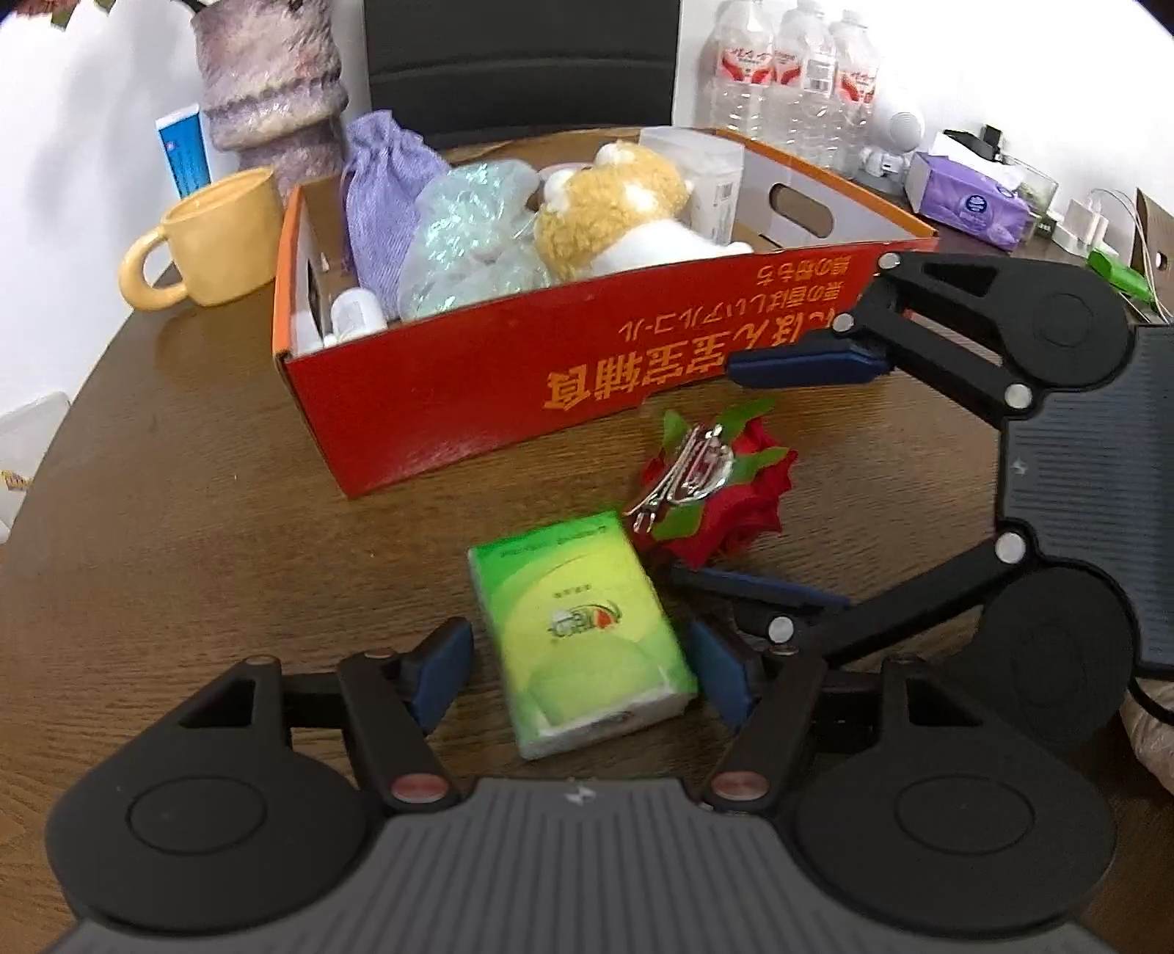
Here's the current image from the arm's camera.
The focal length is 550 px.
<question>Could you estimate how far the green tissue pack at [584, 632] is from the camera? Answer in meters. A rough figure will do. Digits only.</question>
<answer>0.15</answer>
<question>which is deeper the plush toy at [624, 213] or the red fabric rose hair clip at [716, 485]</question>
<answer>plush toy</answer>
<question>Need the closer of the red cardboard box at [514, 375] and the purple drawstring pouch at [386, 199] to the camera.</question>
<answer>red cardboard box</answer>
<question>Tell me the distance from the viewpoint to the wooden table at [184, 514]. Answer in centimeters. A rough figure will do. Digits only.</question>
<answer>20</answer>
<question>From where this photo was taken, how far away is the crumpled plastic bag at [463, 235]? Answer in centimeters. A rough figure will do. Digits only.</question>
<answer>24</answer>
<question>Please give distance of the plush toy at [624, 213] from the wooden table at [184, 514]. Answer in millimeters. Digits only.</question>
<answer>243</answer>
